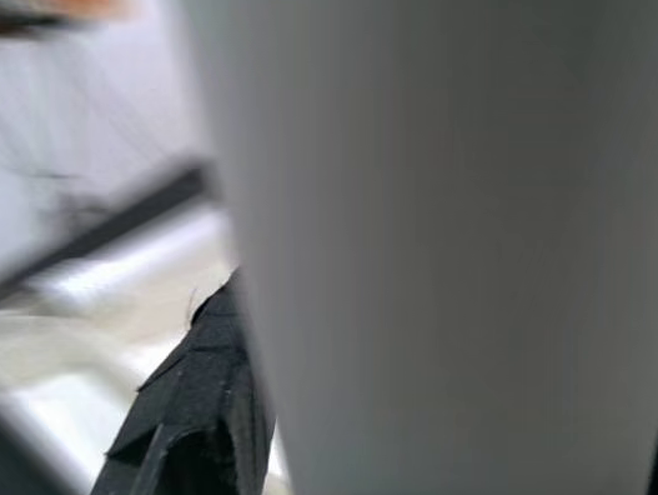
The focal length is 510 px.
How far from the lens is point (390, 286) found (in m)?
0.05

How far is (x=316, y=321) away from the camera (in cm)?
5.6

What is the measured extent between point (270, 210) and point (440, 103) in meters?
0.02

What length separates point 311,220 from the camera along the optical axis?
0.164ft

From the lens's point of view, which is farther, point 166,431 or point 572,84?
point 166,431

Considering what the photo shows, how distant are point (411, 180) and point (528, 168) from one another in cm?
1.0

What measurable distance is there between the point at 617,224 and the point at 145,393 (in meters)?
0.06

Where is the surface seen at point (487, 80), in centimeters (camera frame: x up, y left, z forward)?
(1.3, -1.3, 3.9)

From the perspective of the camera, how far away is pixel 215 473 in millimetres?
64

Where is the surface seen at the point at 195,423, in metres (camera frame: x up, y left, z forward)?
(-0.021, 0.016, 0.062)

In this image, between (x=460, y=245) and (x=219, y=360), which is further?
(x=219, y=360)

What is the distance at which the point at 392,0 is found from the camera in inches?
1.47

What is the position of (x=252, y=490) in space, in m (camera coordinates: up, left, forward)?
(-0.032, 0.010, 0.070)

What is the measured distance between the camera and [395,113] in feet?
0.14

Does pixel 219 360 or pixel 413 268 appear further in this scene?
pixel 219 360

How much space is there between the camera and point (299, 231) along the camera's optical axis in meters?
0.05

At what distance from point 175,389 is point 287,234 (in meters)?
0.03

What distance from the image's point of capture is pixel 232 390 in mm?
65

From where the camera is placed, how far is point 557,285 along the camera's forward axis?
48mm
